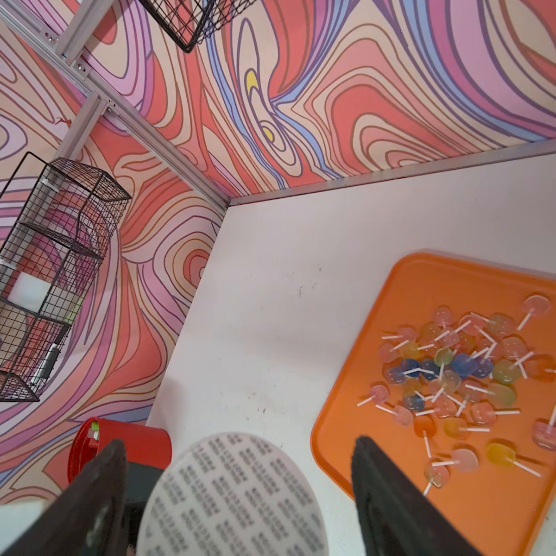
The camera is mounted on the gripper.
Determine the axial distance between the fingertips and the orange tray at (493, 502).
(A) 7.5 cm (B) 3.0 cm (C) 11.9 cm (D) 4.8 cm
C
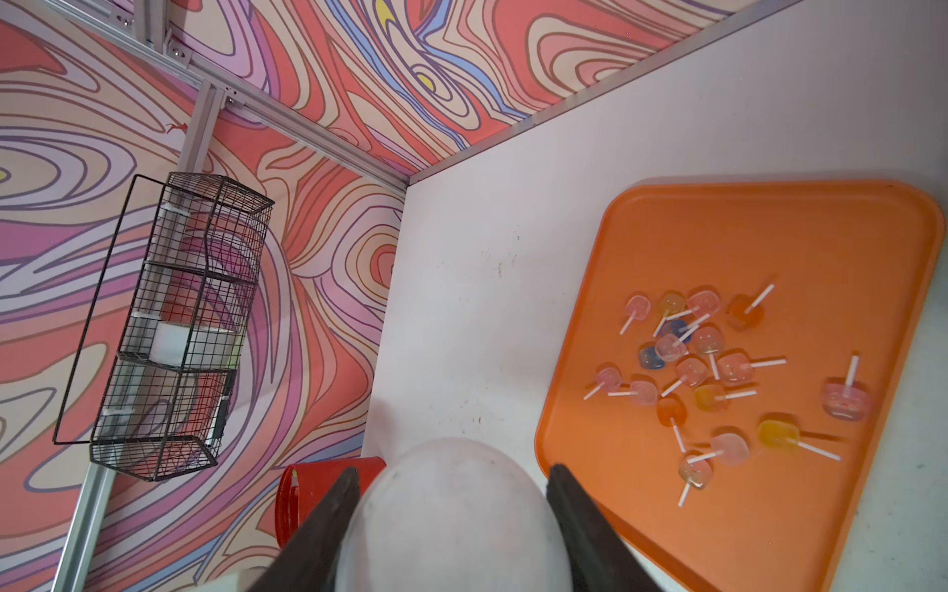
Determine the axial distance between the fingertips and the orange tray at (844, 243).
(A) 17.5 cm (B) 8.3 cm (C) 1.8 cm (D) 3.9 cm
A
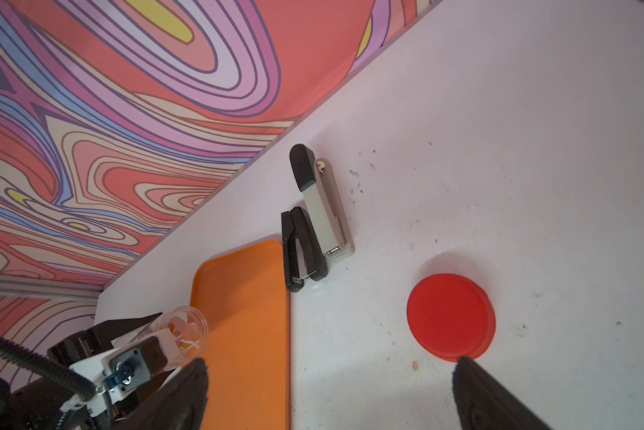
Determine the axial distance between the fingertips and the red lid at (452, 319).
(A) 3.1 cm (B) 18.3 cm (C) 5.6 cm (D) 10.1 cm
D
